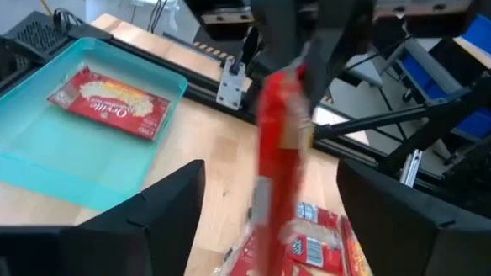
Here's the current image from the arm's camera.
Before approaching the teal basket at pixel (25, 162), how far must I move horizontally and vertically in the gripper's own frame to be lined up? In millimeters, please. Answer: Left 286 millimeters, down 101 millimeters.
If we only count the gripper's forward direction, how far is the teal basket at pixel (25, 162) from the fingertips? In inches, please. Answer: 8.0 inches.
